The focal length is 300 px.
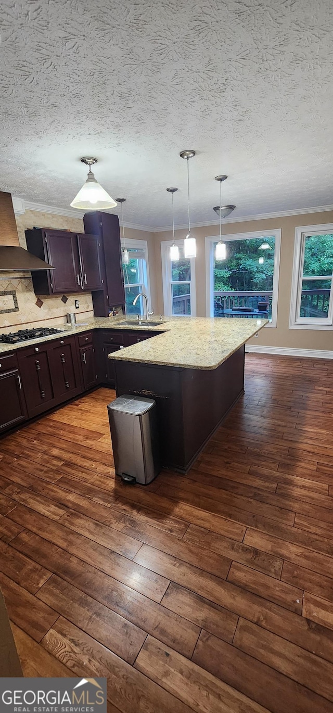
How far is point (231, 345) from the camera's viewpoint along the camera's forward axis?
2.41m

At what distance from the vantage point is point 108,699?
1.12 metres

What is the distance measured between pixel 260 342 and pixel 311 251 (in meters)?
1.81

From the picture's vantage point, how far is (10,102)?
63.3 inches

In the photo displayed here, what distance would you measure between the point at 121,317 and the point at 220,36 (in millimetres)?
3661

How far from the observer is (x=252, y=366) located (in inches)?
197

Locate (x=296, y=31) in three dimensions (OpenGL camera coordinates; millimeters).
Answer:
(538, 1342, -1226)

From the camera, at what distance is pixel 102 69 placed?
139 cm

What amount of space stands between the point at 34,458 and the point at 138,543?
1.37m

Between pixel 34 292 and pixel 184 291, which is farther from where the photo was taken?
pixel 184 291

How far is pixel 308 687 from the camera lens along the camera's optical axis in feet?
3.68

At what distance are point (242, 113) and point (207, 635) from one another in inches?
110

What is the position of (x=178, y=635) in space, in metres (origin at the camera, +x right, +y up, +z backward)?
(0.05, -1.22, -1.30)

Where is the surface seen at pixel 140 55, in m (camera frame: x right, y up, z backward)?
(-0.12, 1.32, -1.30)

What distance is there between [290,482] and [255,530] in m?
0.57

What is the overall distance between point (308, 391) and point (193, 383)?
2.19 meters

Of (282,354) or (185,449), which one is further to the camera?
(282,354)

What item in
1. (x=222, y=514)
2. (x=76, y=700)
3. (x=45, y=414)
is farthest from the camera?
(x=45, y=414)

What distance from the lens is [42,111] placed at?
5.59 feet

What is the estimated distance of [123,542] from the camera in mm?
1770

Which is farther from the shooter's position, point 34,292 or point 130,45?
point 34,292

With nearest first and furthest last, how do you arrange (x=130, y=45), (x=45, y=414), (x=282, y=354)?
(x=130, y=45) < (x=45, y=414) < (x=282, y=354)

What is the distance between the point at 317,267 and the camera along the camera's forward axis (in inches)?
200
